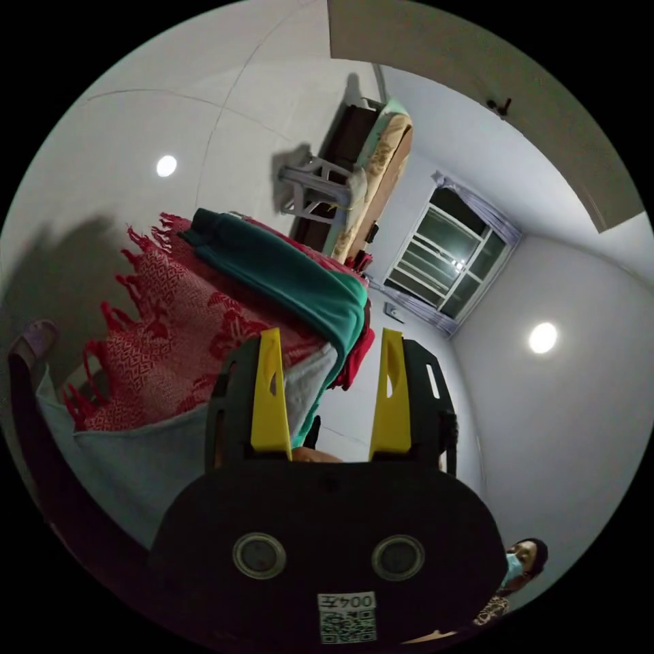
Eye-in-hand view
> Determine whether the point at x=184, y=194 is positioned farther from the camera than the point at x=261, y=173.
no
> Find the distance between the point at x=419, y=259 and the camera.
3.53 m
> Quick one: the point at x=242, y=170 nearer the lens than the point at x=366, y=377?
yes
